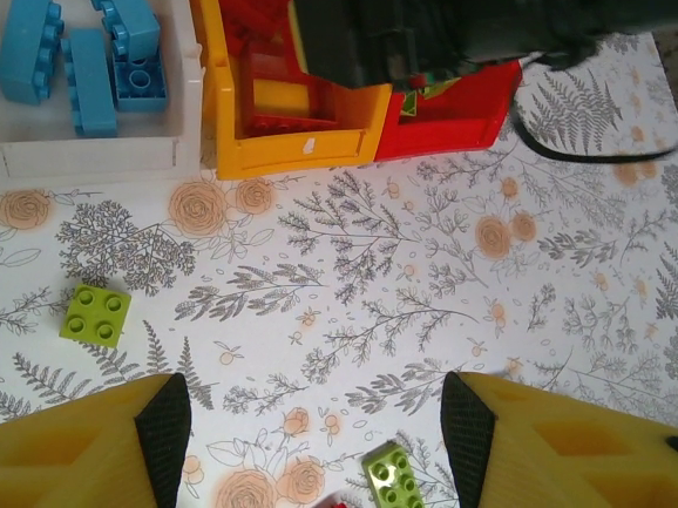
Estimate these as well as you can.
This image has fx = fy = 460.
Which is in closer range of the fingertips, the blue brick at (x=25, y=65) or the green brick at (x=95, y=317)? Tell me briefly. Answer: The green brick sits closer.
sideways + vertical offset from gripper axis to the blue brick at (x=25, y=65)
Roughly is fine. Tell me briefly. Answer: Move the gripper 0.17 meters left and 0.04 meters up.
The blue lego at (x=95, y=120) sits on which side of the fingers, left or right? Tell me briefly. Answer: Pretty sure it's left.
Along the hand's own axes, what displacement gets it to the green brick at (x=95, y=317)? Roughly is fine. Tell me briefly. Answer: Move 0.12 meters left, 0.09 meters down and 0.14 meters forward.
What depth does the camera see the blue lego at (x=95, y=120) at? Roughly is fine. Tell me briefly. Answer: Roughly 0.27 meters from the viewpoint.
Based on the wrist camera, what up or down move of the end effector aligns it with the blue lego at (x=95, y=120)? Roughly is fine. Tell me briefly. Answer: You need 0.01 meters up.
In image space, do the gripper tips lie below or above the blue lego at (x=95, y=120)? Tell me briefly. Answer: The gripper tips appear below the blue lego at (x=95, y=120) in the frame.
